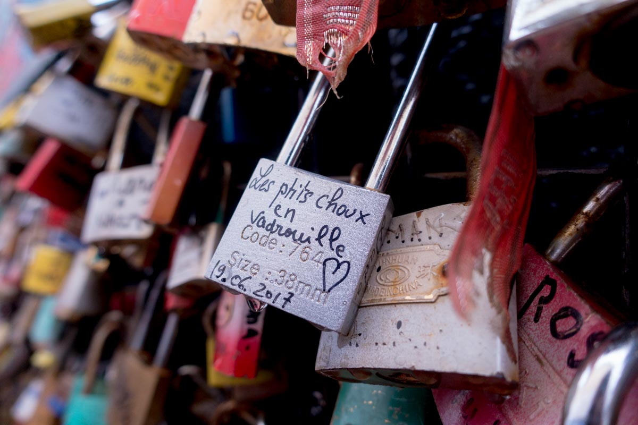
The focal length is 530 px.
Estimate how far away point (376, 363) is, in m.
0.135
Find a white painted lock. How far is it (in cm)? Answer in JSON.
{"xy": [420, 316], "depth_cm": 13.5}
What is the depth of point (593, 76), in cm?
12.3
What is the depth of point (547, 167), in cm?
19.2
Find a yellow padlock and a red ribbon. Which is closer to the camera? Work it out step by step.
Yellow padlock: at (140, 71), depth ≈ 26.3 cm
Red ribbon: at (497, 207), depth ≈ 12.8 cm
Comparison: 12.8 < 26.3
Closer to the camera: red ribbon
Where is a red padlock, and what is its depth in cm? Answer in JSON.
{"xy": [179, 159], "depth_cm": 21.7}
